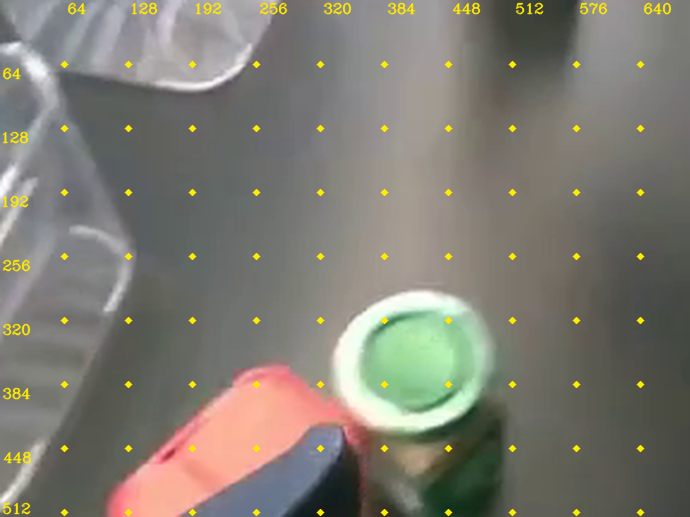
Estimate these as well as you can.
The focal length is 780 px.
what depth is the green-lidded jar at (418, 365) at 21.4 cm
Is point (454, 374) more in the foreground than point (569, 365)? yes
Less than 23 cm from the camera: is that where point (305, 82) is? no
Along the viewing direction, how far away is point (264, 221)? 38.8 cm
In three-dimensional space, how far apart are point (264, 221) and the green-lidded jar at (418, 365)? 18.9 cm
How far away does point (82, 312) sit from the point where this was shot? 37.1 cm
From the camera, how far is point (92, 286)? 37.9 cm
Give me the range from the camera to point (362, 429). 22.3 cm
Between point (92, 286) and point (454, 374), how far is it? 22.2 cm
